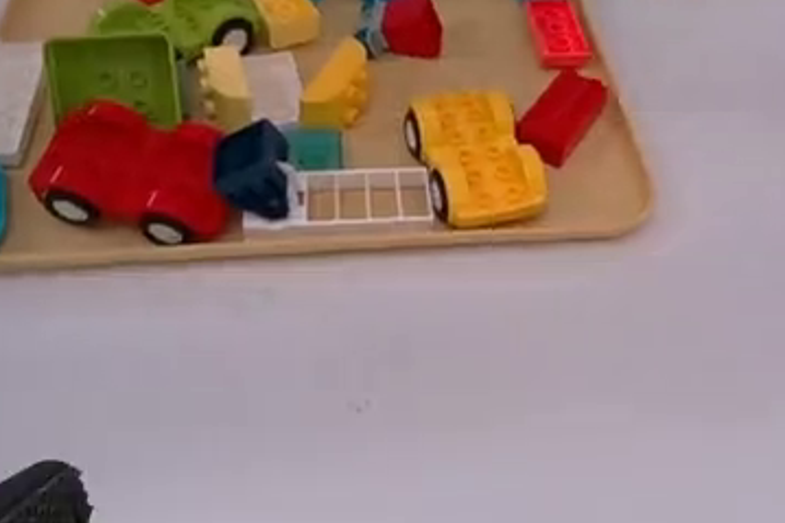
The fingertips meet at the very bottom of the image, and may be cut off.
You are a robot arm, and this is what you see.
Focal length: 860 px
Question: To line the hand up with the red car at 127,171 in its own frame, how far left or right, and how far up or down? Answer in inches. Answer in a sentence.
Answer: Move the gripper 7.2 inches to the left and 4.0 inches down.

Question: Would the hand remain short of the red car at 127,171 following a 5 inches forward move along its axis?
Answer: yep

